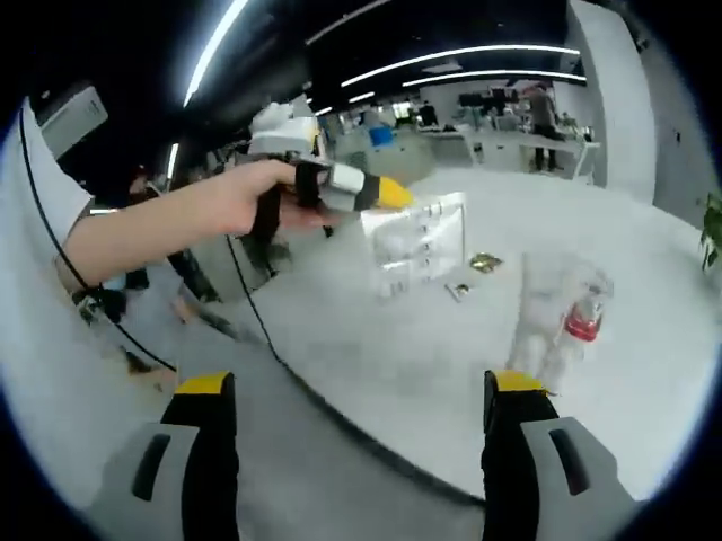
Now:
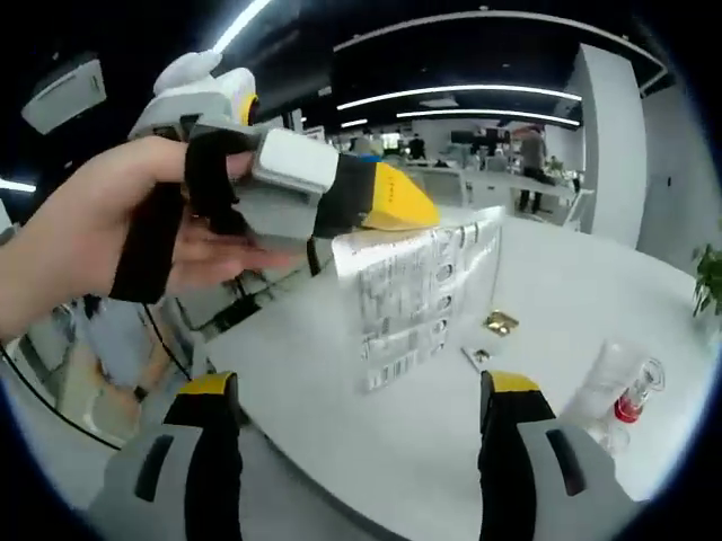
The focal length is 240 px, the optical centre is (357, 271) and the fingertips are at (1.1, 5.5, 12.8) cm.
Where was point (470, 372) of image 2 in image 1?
[452, 302]
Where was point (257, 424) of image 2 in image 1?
[284, 359]
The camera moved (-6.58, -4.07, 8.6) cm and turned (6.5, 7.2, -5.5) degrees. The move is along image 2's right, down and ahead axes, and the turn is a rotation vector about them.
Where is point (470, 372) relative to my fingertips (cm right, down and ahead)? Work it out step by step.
In image 1: (452, 302)
Lens distortion: too large to triangulate
Depth by eye ≈ 30.5 cm
Right of the camera ≈ 16.9 cm
Down from the camera ≈ 15.1 cm
Offset = (right, down, depth) − fingertips = (16.9, 15.1, 30.5) − (1.1, 5.5, 12.8) = (15.8, 9.6, 17.7) cm
Would closing now pinch that exact spot? no
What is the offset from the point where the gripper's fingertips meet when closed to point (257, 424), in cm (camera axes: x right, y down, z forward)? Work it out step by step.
In image 1: (284, 359)
Lens distortion: too large to triangulate
Depth by eye ≈ 26.2 cm
Right of the camera ≈ -13.9 cm
Down from the camera ≈ 21.4 cm
Offset = (right, down, depth) − fingertips = (-13.9, 21.4, 26.2) − (1.1, 5.5, 12.8) = (-15.0, 15.9, 13.4) cm
Would closing now pinch that exact spot? no
